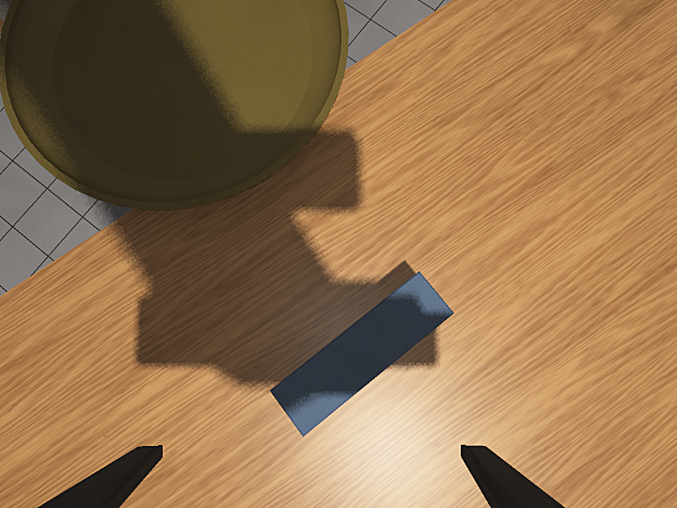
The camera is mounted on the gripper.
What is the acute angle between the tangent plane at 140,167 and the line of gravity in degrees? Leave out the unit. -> 90
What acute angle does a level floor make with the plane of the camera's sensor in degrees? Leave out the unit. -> 10
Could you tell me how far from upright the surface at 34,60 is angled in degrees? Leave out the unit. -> 62
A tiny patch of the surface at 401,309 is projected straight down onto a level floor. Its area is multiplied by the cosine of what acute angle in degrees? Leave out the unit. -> 0
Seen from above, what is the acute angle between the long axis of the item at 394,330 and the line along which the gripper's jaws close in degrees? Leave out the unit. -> 38
